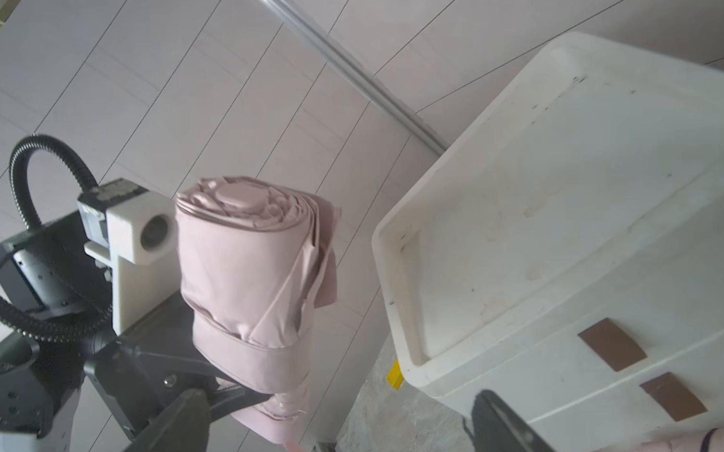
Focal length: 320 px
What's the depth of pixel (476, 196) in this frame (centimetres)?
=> Pixel (476, 196) sits about 35.9 cm away.
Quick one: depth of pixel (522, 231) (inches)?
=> Roughly 11.3 in from the viewpoint.
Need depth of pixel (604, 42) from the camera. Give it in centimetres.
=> 26.1 cm.
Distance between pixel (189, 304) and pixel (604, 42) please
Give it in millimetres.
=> ~340 mm
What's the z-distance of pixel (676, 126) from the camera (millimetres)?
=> It's roughly 217 mm from the lens.
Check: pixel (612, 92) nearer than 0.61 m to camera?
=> Yes
